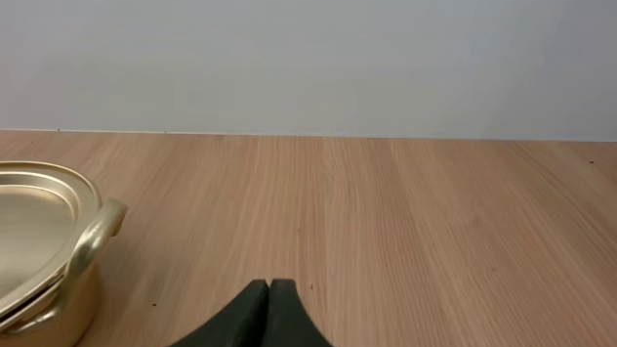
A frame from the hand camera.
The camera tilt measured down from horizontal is 32 deg.
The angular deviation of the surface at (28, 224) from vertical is 84 deg.
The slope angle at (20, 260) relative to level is 5 deg.
